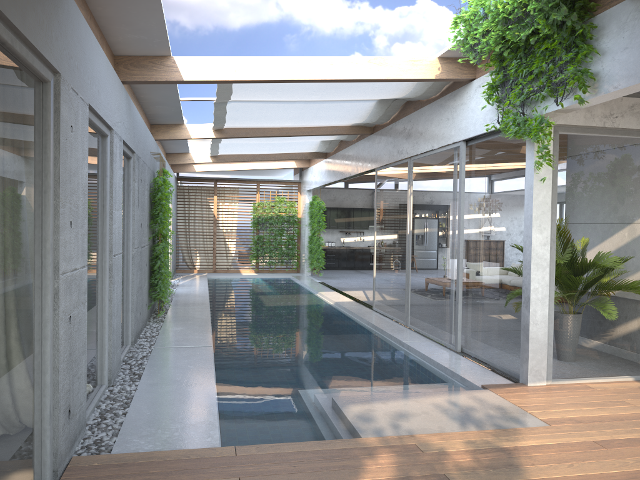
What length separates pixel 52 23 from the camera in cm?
315

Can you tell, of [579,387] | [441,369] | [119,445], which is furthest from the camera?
[441,369]

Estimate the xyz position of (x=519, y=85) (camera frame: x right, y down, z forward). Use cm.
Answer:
(196, -152, 545)

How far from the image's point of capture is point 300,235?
1883cm

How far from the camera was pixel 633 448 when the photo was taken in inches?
159

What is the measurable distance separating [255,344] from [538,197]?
4240 millimetres

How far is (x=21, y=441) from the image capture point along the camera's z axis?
2.93m

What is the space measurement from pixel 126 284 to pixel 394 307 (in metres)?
4.58

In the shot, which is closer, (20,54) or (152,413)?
(20,54)

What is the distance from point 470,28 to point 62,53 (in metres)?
4.11

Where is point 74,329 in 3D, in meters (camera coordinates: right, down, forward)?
(-1.68, 0.61, 3.79)

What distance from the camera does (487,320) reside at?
260 inches

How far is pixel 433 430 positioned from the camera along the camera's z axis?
4346mm

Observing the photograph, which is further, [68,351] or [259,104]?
[259,104]

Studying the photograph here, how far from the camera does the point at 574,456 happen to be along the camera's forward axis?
12.7 ft

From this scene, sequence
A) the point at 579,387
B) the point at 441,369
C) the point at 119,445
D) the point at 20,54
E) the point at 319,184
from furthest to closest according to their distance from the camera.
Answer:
the point at 319,184, the point at 441,369, the point at 579,387, the point at 119,445, the point at 20,54

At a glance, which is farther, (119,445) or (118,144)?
(118,144)

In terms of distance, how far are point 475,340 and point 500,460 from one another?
10.5ft

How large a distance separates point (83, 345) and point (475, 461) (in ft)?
9.54

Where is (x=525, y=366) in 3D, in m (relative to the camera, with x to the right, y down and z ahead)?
(2.10, 1.29, 5.65)

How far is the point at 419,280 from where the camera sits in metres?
8.46

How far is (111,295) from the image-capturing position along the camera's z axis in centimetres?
535

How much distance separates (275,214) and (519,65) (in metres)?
13.2
